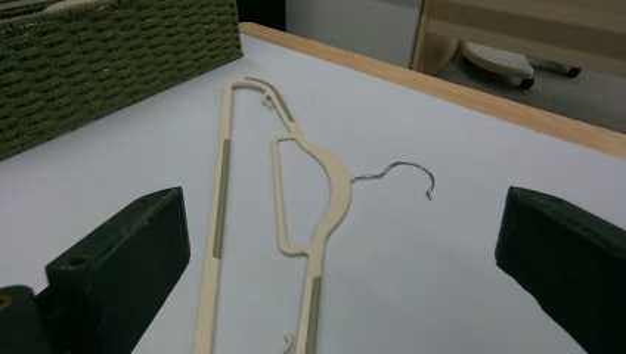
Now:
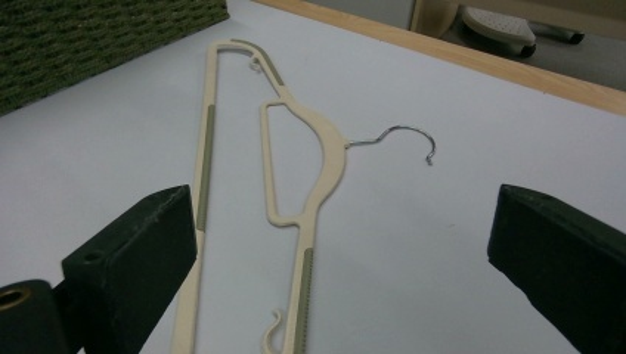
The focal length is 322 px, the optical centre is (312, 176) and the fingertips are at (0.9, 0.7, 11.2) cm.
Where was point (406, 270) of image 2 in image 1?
[410, 297]
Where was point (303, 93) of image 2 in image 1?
[311, 130]
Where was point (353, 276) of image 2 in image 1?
[359, 303]
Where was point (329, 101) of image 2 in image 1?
[336, 137]
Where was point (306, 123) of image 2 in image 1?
[314, 157]
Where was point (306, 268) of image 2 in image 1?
[315, 295]
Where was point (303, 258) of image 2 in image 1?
[311, 286]
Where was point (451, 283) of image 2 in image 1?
[453, 308]
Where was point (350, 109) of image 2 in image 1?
[355, 145]
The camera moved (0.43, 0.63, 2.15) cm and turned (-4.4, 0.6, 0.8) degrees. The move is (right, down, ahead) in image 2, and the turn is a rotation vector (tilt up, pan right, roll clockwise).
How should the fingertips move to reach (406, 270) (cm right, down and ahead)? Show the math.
In image 1: (410, 297)
Lens distortion: small
With the camera's turn undone = (410, 297) rotated by (4.4, -0.6, -0.8) degrees = (405, 268)
Disparity in y = 268 - 270 = -2 px, too small to triangulate
Depth by eye ~ 20.6 cm
Right of the camera = (x - centre x) * depth / focal length = (406 - 312) * 20.6 / 322 = 6.0 cm
Down from the camera = (y - centre y) * depth / focal length = (270 - 176) * 20.6 / 322 = 6.0 cm
Offset = (right, down, depth) - fingertips = (6.0, 6.0, 20.6) - (0.9, 0.7, 11.2) = (5.1, 5.3, 9.4) cm
If I closed now, would that point be between the fingertips? no
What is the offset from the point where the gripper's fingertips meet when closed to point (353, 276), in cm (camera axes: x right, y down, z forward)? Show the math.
In image 1: (359, 303)
Lens distortion: small
With the camera's turn undone = (359, 303) rotated by (4.4, -0.6, -0.8) degrees = (356, 274)
Disparity in x = 356 - 353 = 3 px, too small to triangulate
Depth by eye ~ 20.4 cm
Right of the camera = (x - centre x) * depth / focal length = (353 - 312) * 20.4 / 322 = 2.6 cm
Down from the camera = (y - centre y) * depth / focal length = (276 - 176) * 20.4 / 322 = 6.3 cm
Offset = (right, down, depth) - fingertips = (2.6, 6.3, 20.4) - (0.9, 0.7, 11.2) = (1.7, 5.6, 9.2) cm
If I closed now, would that point be between the fingertips? no
